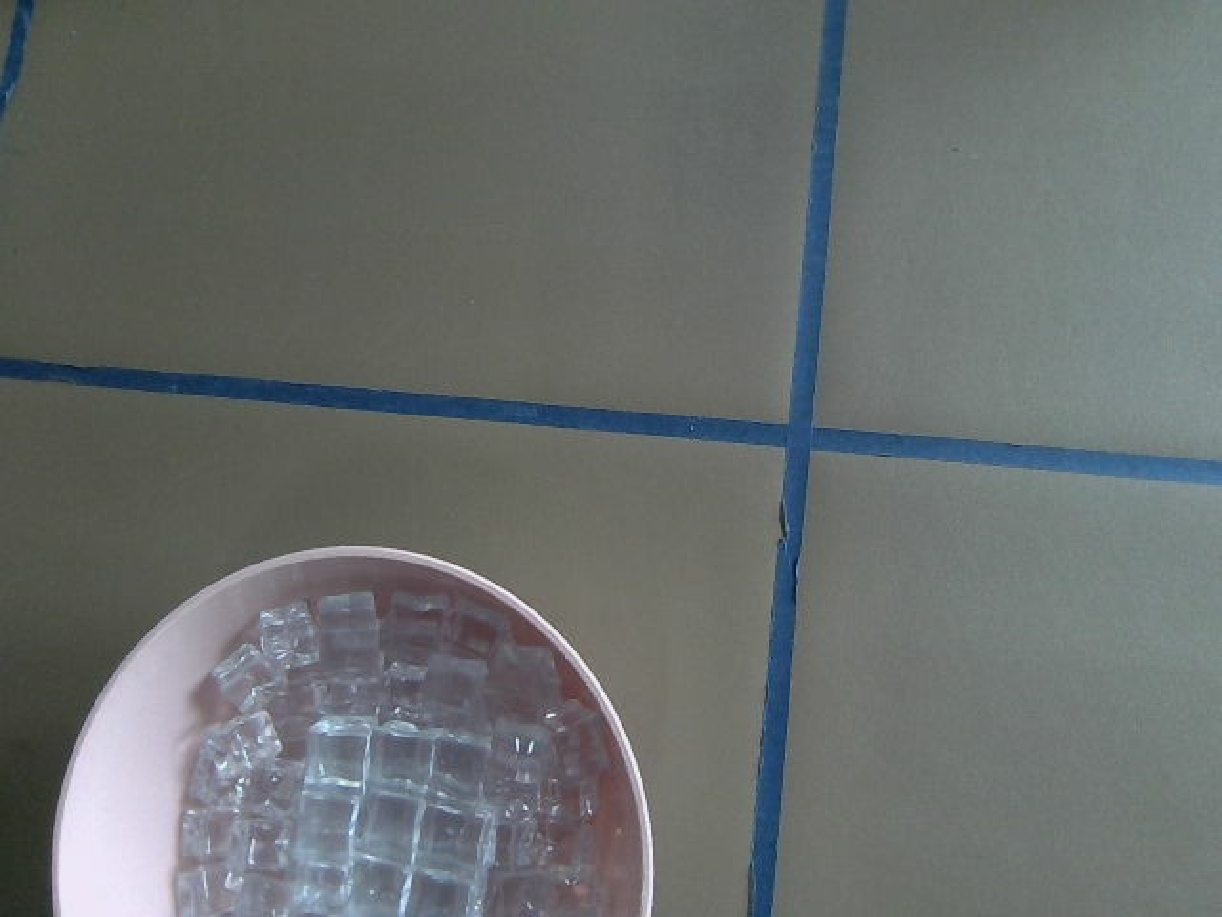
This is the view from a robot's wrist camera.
the ice cube seen at (249, 677) physical width: 23 mm
the ice cube seen at (249, 677) camera distance: 343 mm
the pink bowl camera depth: 320 mm
the pink bowl seen at (121, 801) / the ice cube seen at (249, 677) distance: 59 mm
